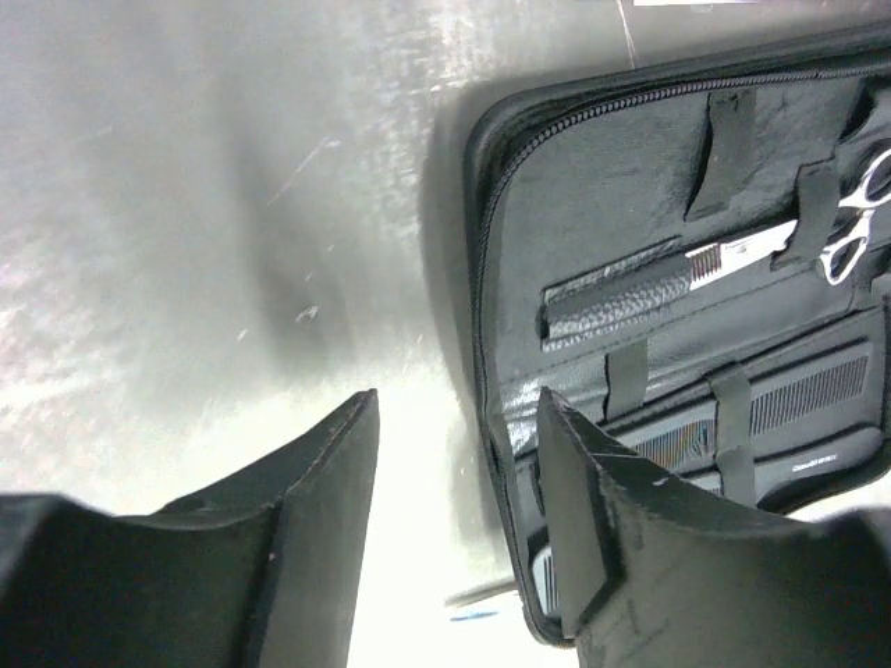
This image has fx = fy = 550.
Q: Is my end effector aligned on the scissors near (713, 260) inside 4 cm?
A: No
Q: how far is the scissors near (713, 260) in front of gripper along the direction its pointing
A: 6.2 cm
